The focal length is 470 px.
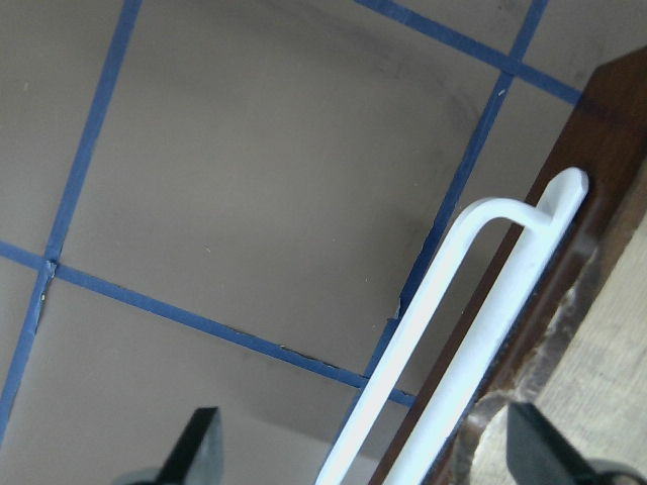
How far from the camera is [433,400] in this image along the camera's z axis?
195mm

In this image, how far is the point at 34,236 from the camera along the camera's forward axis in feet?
1.028

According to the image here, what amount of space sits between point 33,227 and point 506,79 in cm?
33.2

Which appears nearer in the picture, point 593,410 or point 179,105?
point 593,410

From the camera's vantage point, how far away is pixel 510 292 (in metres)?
0.183

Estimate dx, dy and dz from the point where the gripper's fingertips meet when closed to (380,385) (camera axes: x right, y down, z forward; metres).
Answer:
(0.010, -0.001, 0.030)

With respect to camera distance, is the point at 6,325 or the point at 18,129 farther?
the point at 6,325

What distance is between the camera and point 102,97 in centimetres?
29.9

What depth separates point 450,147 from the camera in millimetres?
319

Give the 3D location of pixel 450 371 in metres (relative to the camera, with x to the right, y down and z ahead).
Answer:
(0.050, 0.054, 0.193)

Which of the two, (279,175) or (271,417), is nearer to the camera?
(279,175)

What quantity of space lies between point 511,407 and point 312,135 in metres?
0.217

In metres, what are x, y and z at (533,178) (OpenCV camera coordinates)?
(0.142, -0.043, 0.327)

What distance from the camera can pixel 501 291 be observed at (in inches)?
7.36

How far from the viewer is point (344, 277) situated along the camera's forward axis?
332 millimetres

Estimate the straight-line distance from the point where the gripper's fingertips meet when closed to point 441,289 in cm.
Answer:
5.6

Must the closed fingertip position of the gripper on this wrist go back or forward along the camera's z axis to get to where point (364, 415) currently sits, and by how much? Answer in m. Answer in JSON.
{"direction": "forward", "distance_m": 0.032}

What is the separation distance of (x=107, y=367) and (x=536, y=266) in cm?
29.6

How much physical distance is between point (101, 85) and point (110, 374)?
199mm

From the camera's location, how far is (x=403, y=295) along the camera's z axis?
0.338 meters

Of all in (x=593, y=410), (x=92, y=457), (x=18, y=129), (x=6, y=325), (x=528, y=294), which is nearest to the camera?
(x=528, y=294)

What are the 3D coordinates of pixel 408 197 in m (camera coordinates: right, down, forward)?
(0.055, -0.029, 0.324)

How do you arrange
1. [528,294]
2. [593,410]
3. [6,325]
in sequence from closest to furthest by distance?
[528,294] < [593,410] < [6,325]

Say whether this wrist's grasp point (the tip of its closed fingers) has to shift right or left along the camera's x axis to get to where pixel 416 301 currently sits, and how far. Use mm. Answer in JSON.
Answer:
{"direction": "right", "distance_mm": 24}

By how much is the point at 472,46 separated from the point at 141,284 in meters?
0.275

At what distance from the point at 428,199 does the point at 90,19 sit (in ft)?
0.806

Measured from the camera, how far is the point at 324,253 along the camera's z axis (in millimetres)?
327
